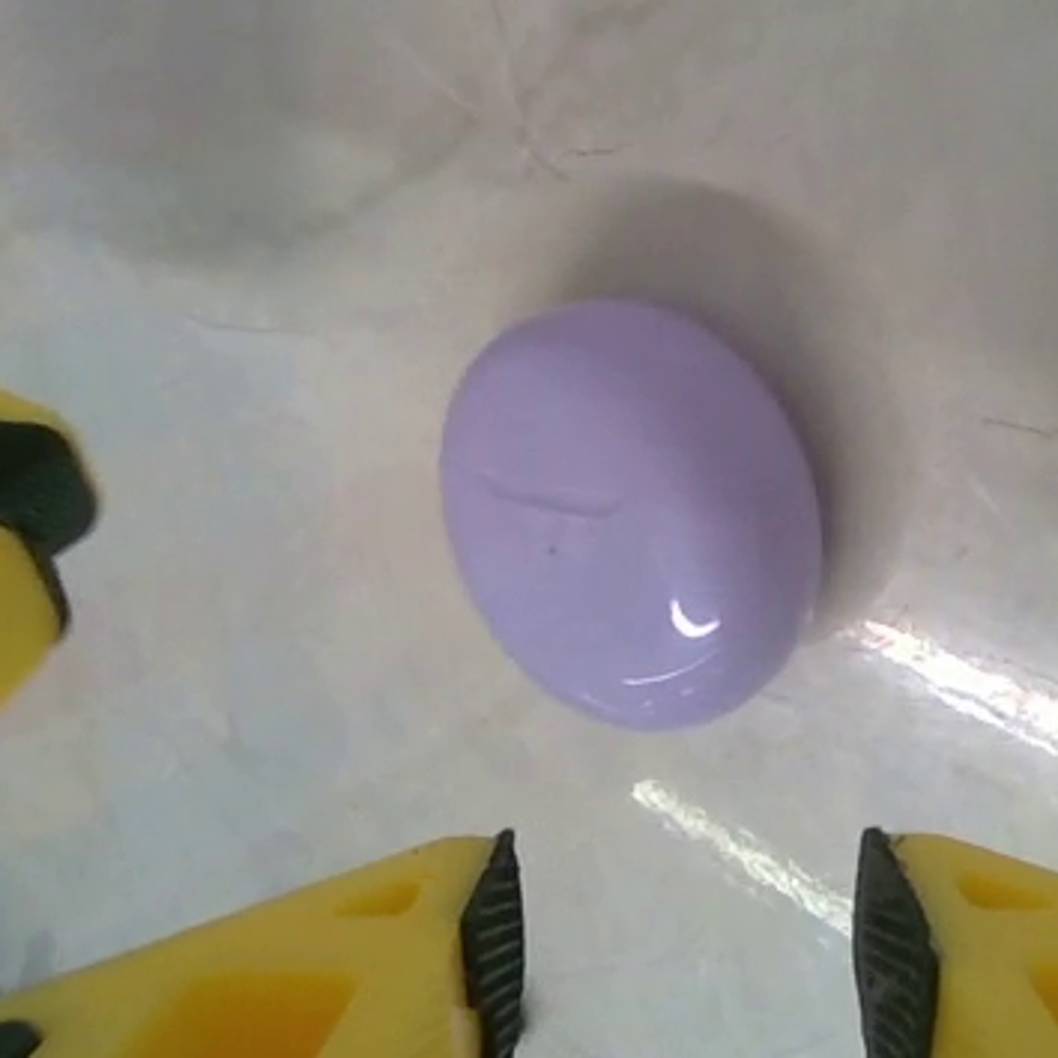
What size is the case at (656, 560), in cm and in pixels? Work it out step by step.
Actual size ≈ 4.7 cm
Endpoints: (536, 318), (731, 709)
Size in the image = sqrt((731 - 536)^2 + (709 - 318)^2) = 437 px
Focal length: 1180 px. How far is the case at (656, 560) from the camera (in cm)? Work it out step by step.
Depth = focal length * actual size / size in the image = 1180 * 4.7 / 437 = 12.7 cm
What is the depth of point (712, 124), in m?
0.124
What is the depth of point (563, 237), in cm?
14.3
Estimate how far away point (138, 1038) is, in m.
0.063
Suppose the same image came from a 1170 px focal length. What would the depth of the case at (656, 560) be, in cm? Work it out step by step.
Depth = focal length * actual size / size in the image = 1170 * 4.7 / 437 = 12.6 cm
